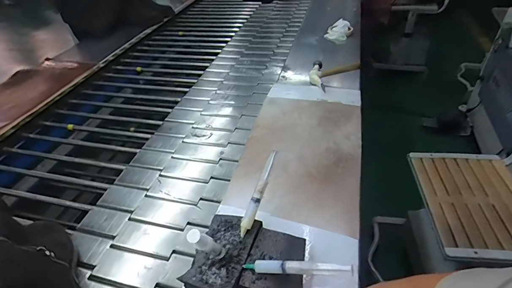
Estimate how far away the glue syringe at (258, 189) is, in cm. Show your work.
Edges: (273, 150), (241, 237)
Real size: about 15.0 cm
Size in pixels = sqrt((273 - 241)^2 + (237 - 150)^2) = 93 px
Focal length: about 310 px
Distance = focal length * real size / size in pixels = 310 * 15.0 / 93 = 50.0 cm
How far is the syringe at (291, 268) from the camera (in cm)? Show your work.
Edges: (242, 266), (353, 269)
Real size: about 15.0 cm
Size in pixels = sqrt((353 - 242)^2 + (269 - 266)^2) = 111 px
Distance = focal length * real size / size in pixels = 310 * 15.0 / 111 = 41.9 cm
